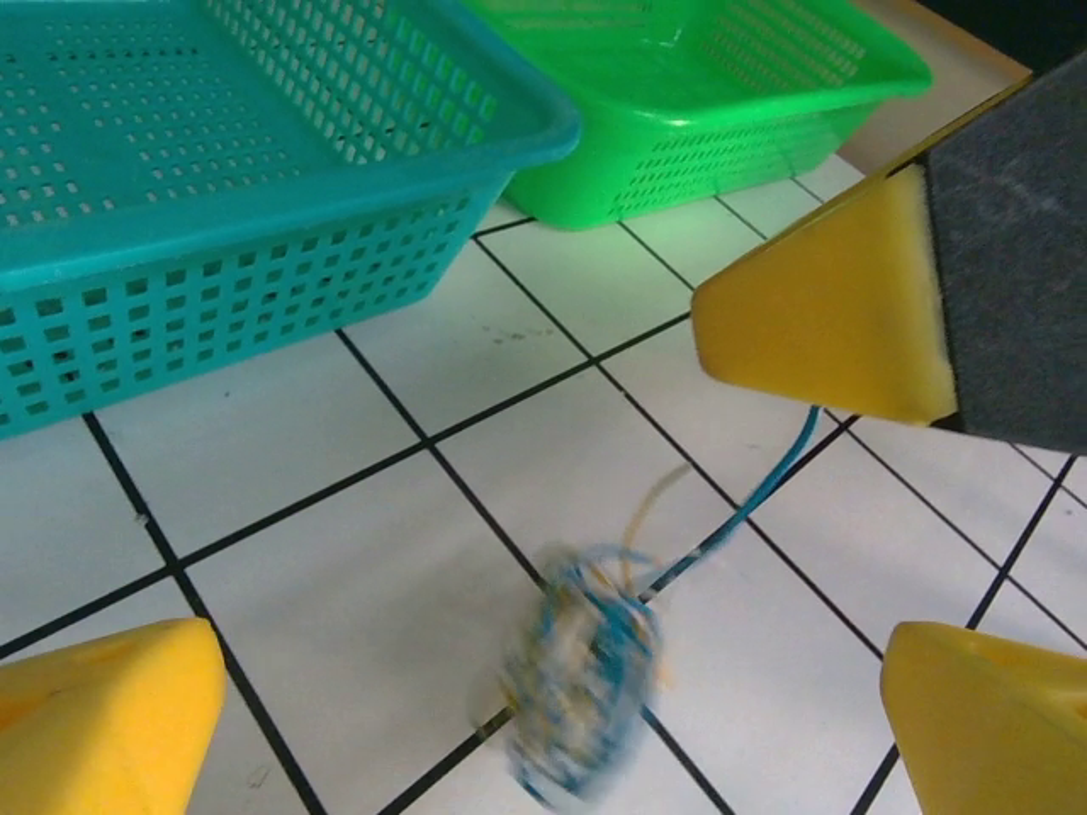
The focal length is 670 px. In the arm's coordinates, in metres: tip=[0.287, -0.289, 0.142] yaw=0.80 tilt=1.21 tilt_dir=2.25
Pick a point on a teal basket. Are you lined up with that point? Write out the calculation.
Teal basket: pixel (228, 126)
Going straight down, the gripper lands: below the image
Error right in the image ≈ -0.139 m
Error up in the image ≈ 0.308 m
Image right, in the arm's axes = (cos(yaw), sin(yaw)) = (cos(0.80), sin(0.80)) = (0.697, 0.717)
Image up, in the arm's axes = (-sin(yaw), cos(yaw)) = (-0.717, 0.697)
Move = error right · image right + error up · image up = -0.139 · (0.697, 0.717) + 0.308 · (-0.717, 0.697) = (-0.318, 0.115) m
New position = tip + move = (0.287, -0.289) + (-0.318, 0.115) = (-0.031, -0.174) m
Length of the move = √((-0.318)² + 0.115²) = 0.338 m
Lined up (within 0.02 m)? 0.338 ≥ 0.02, so no
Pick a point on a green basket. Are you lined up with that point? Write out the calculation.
Green basket: pixel (715, 119)
Going straight down, the gripper lands: below the image
Error right in the image ≈ 0.094 m
Error up in the image ≈ 0.281 m
Image right, in the arm's axes = (cos(yaw), sin(yaw)) = (cos(0.80), sin(0.80)) = (0.697, 0.717)
Image up, in the arm's axes = (-sin(yaw), cos(yaw)) = (-0.717, 0.697)
Move = error right · image right + error up · image up = 0.094 · (0.697, 0.717) + 0.281 · (-0.717, 0.697) = (-0.136, 0.263) m
New position = tip + move = (0.287, -0.289) + (-0.136, 0.263) = (0.151, -0.026) m
Length of the move = √((-0.136)² + 0.263²) = 0.296 m
Lined up (within 0.02 m)? 0.296 ≥ 0.02, so no
